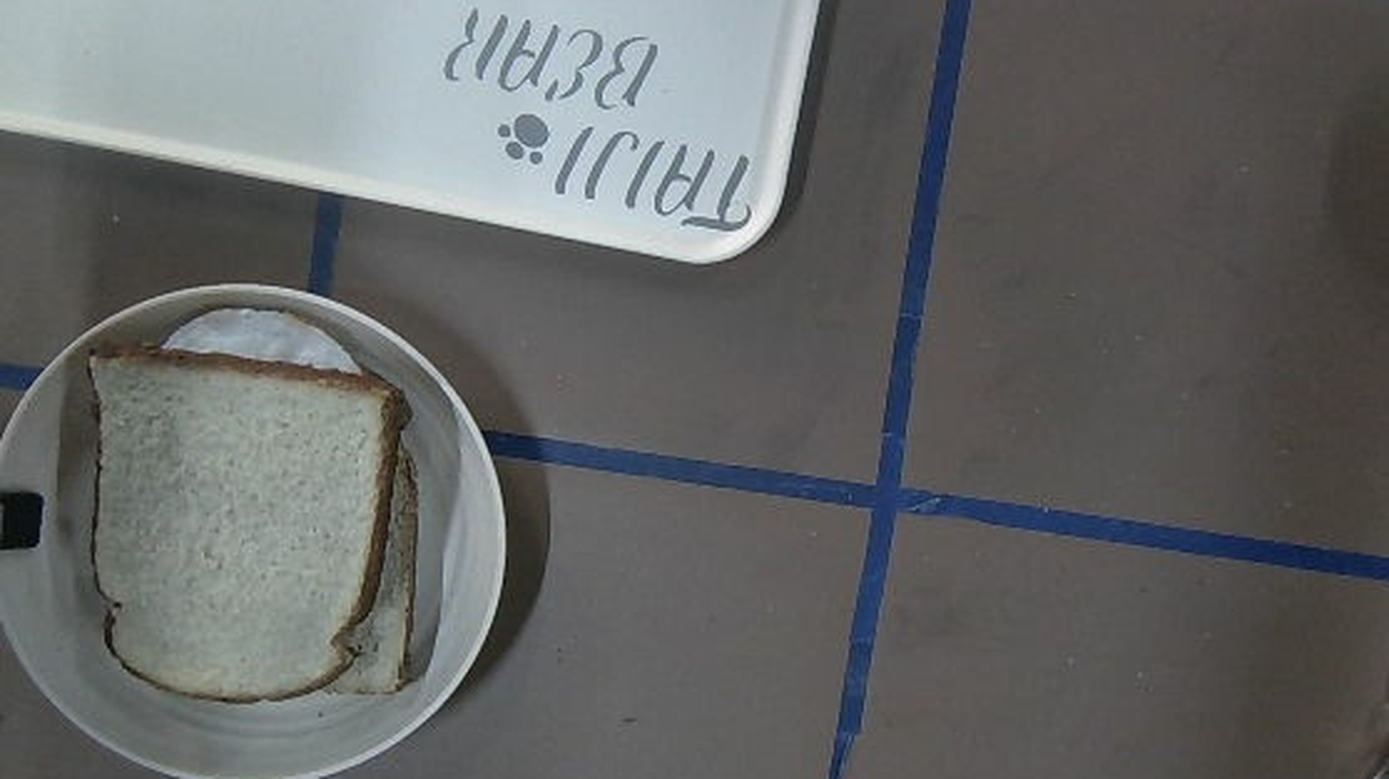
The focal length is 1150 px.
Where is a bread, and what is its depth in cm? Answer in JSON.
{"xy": [245, 471], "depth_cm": 45.0}
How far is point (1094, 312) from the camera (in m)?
0.479
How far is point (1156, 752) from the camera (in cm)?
49.2
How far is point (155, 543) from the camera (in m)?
0.456
